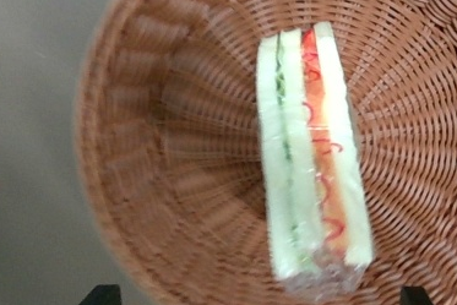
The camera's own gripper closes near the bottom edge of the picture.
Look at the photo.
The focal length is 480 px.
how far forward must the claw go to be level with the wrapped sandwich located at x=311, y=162 Around 77 mm to go.
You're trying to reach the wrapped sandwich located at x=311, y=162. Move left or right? Right, I think.
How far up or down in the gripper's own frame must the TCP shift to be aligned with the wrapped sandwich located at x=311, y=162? The gripper should go 30 mm up.
